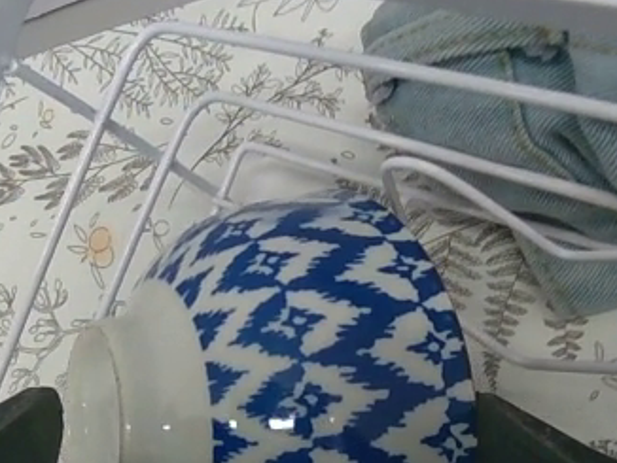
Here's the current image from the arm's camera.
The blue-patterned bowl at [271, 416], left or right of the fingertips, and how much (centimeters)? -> 0.2 to the right
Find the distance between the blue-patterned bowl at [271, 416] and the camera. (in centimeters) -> 12.2
